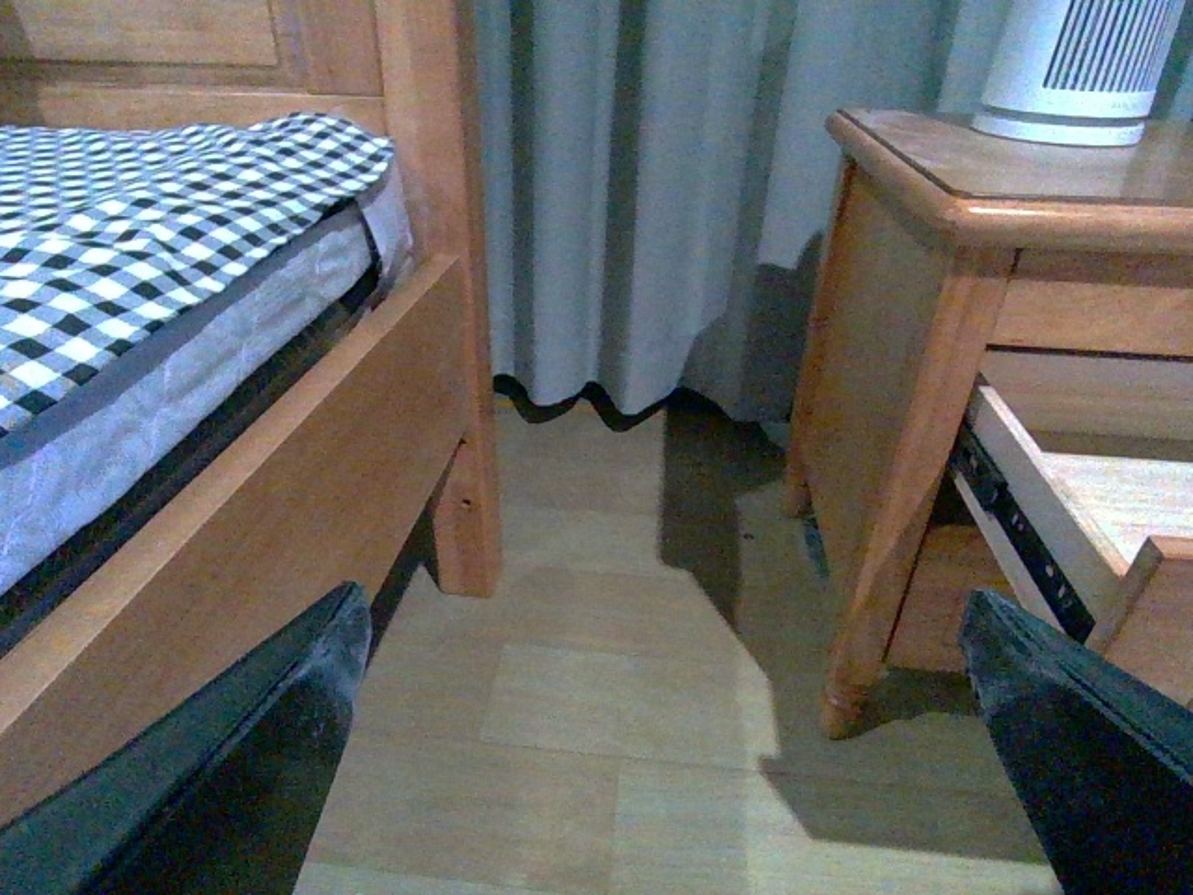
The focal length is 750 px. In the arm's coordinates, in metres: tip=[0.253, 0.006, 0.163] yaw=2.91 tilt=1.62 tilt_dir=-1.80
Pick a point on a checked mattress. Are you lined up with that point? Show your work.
Checked mattress: pixel (170, 207)
Where the gripper would land if lowered vertically: below the picture
Gap right in the picture: about -0.220 m
Gap up in the picture: about 0.300 m
Picture right, in the arm's axes = (cos(yaw), sin(yaw)) = (cos(2.91), sin(2.91)) = (-0.973, 0.230)
Picture up, in the arm's axes = (-sin(yaw), cos(yaw)) = (-0.230, -0.973)
Move = gap right * picture right + gap up * picture up = -0.220 * (-0.973, 0.230) + 0.300 * (-0.230, -0.973) = (0.145, -0.342) m
Target = tip + move = (0.253, 0.006) + (0.145, -0.342) = (0.398, -0.336) m
Distance to move = sqrt(0.145^2 + (-0.342)^2) = 0.371 m
Lined up (within 0.02 m)? 0.371 >= 0.02, so no
